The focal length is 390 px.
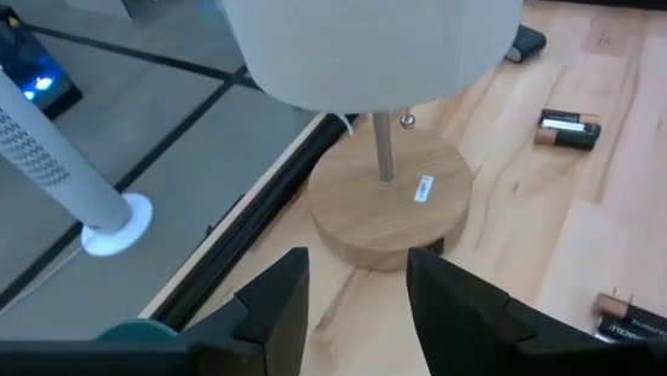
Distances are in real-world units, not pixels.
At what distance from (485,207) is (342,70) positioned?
0.736ft

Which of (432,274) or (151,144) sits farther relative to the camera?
(151,144)

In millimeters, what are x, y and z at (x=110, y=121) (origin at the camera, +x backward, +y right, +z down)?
(-2065, -1199, -358)

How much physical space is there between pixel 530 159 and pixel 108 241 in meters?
1.52

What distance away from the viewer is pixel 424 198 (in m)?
0.32

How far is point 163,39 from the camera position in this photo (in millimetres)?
2586

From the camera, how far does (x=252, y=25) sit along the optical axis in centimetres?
17.5

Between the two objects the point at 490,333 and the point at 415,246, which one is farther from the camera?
the point at 415,246

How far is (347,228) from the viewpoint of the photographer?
312 mm

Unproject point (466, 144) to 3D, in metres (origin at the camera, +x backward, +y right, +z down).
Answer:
(-0.393, 0.132, -0.043)

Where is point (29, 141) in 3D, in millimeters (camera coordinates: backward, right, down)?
(-1146, -916, -139)

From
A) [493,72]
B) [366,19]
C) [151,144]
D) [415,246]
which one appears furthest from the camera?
[151,144]

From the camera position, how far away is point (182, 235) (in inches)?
56.40

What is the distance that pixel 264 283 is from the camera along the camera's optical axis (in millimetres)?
79

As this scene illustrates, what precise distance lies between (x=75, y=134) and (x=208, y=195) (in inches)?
41.54

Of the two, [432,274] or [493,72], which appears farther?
[493,72]

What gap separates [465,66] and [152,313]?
28.6cm

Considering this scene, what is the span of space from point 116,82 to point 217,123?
939 millimetres

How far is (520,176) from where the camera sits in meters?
0.36

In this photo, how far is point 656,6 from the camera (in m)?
0.48

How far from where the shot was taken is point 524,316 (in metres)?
0.07

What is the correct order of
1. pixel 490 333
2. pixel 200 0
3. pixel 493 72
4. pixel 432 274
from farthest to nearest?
1. pixel 200 0
2. pixel 493 72
3. pixel 432 274
4. pixel 490 333

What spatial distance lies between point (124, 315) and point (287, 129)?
959mm
